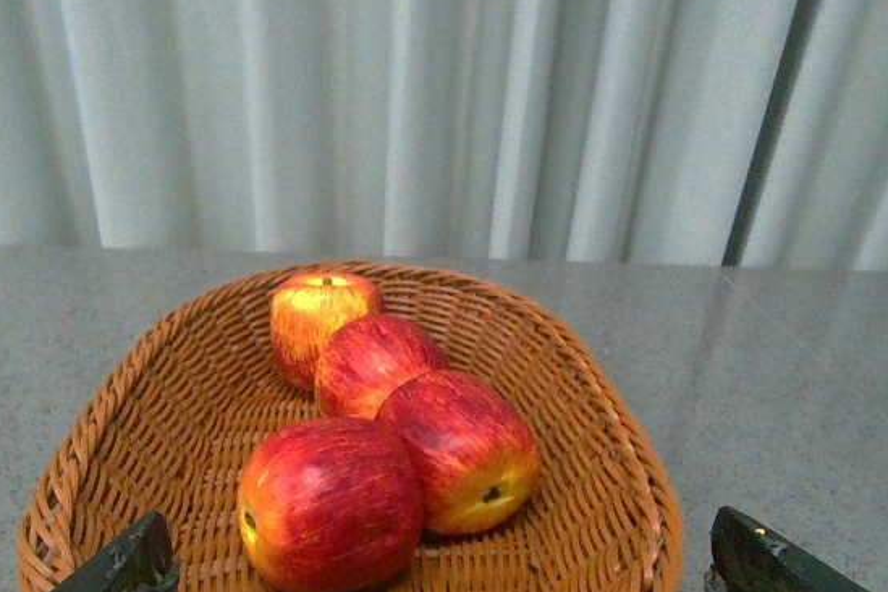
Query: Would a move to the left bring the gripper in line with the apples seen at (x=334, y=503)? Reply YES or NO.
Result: YES.
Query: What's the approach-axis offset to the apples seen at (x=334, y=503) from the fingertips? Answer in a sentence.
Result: Measured along the approach axis, the fingertips are short of the apples seen at (x=334, y=503) by 4.0 in.
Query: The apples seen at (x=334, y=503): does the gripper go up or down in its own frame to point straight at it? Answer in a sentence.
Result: To aim directly at the apples seen at (x=334, y=503), the end effector must shift, in its own frame, down.
